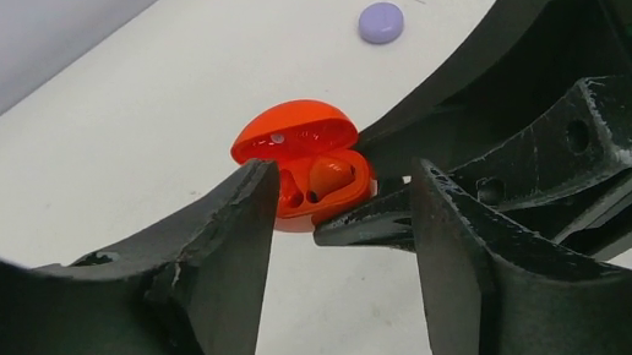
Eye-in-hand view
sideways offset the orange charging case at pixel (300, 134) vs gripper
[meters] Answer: 0.015m to the left
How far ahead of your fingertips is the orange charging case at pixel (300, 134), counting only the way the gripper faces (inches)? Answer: 0.8in
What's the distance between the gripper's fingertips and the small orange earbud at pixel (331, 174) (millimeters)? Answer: 22mm
